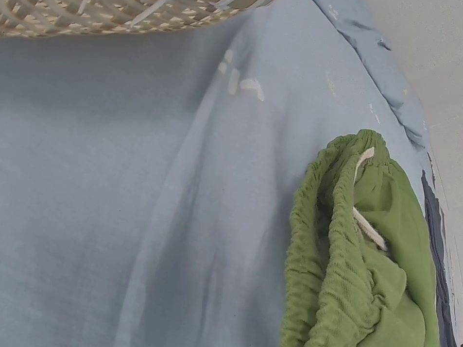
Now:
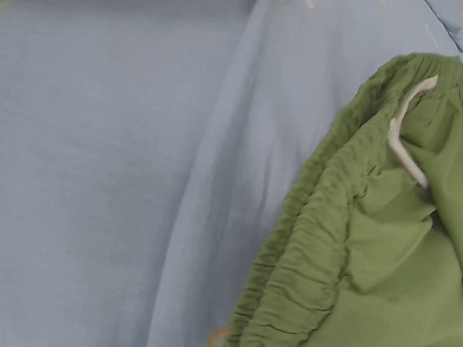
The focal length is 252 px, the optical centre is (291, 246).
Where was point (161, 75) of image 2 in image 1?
[88, 184]
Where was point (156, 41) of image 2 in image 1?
[86, 139]
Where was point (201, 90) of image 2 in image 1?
[131, 202]
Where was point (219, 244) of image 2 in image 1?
out of view
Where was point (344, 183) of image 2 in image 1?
moved
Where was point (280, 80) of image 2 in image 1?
[220, 184]
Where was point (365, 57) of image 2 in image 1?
[310, 147]
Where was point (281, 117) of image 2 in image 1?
[218, 227]
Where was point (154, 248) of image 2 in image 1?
out of view
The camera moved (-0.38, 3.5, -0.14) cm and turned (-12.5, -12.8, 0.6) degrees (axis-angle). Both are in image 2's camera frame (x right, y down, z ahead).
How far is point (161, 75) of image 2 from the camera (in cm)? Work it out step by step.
Match in image 1: (88, 184)
Lens distortion: too large to triangulate
Depth by eye ≈ 9.6 cm
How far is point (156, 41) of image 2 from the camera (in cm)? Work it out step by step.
Match in image 1: (86, 139)
Lens distortion: too large to triangulate
Depth by eye ≈ 9.2 cm
